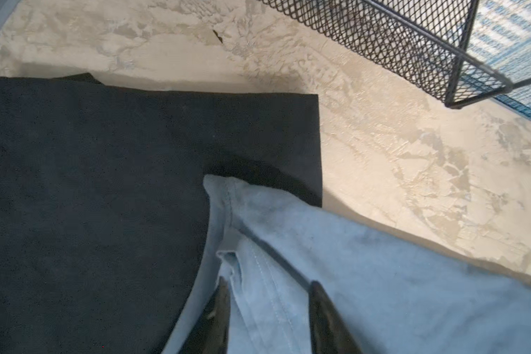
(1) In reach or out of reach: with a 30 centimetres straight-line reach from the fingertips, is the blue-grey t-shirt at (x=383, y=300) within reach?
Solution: Yes.
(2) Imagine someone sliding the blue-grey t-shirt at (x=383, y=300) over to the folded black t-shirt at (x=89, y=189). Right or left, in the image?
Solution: Left.
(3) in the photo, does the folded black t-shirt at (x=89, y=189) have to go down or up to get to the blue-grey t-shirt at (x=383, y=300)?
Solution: Down.
